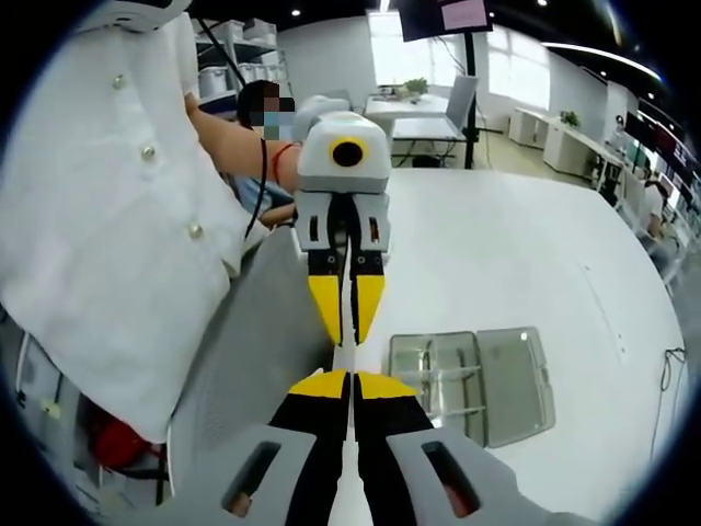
<question>What's the distance from my viewpoint to point column 473, row 118 in inches? Number only.</question>
<answer>27.8</answer>
<question>Camera distance of the box seen at column 460, row 378 in inches? Number only.</question>
<answer>10.7</answer>
<question>Which one is farther, camera-wise: point column 404, row 429 or point column 243, row 381?</question>
<answer>point column 243, row 381</answer>
<question>Q: distance between the box seen at column 460, row 378 and point column 438, row 217 in inches? Number only.</question>
<answer>14.9</answer>
<question>From where this photo was taken, how far away is point column 438, row 217 in inches? Number only.</question>
<answer>20.6</answer>
<question>How far apart are point column 404, row 429 and point column 473, row 118 in real space, point to point in inches? Number only.</question>
<answer>41.1</answer>
<question>I'd like the distance from the camera to point column 355, row 253. Use inches. Number only.</question>
<answer>6.8</answer>
<question>Work out how far point column 420, row 361 is from the camera's viewpoint. Use inches. Number only.</question>
<answer>11.9</answer>
